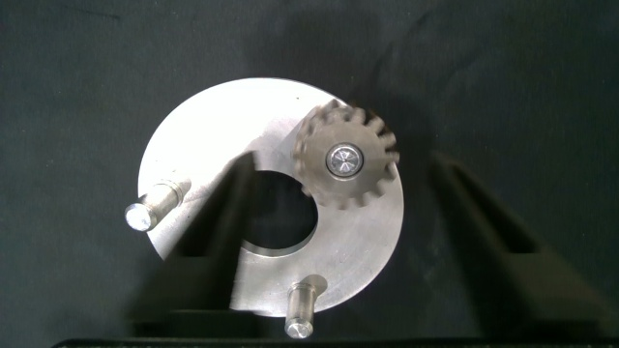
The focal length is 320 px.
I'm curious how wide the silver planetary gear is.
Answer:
0.038 m
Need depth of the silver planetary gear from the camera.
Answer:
0.114 m
